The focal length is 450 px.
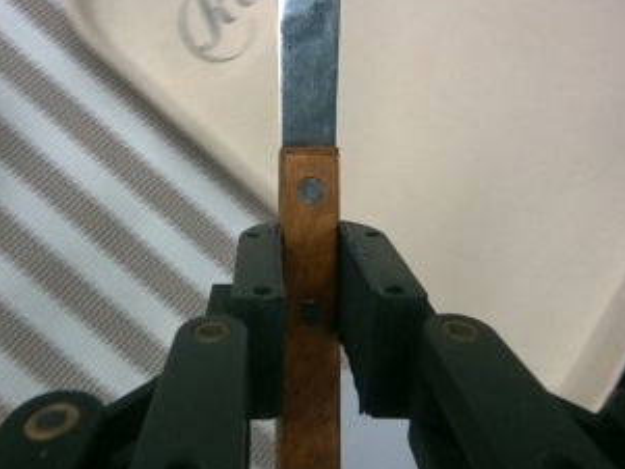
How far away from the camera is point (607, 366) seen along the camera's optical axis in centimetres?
20.0

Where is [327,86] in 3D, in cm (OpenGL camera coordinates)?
(0.3, 3.0, -9.0)

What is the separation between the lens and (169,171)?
6.44 inches

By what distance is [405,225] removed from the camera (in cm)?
18.8

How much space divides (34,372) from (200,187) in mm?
85

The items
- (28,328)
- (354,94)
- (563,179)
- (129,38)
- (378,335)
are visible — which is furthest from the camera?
(563,179)

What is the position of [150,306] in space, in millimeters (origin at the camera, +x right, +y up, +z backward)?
(-58, -25, -156)

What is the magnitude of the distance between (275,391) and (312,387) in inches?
0.78

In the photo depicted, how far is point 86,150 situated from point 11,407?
0.297ft

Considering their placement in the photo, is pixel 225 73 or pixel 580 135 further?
pixel 580 135

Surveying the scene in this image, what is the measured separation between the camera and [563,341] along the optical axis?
203 mm

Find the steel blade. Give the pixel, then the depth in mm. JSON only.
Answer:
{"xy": [310, 63], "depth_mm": 90}

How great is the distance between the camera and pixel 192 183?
6.51 inches

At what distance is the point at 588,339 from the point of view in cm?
20.6

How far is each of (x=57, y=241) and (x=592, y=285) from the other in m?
0.22

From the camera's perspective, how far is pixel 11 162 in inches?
5.83

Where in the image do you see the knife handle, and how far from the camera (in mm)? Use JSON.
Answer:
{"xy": [310, 322], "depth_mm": 91}

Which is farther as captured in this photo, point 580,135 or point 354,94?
point 580,135

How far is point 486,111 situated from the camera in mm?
209
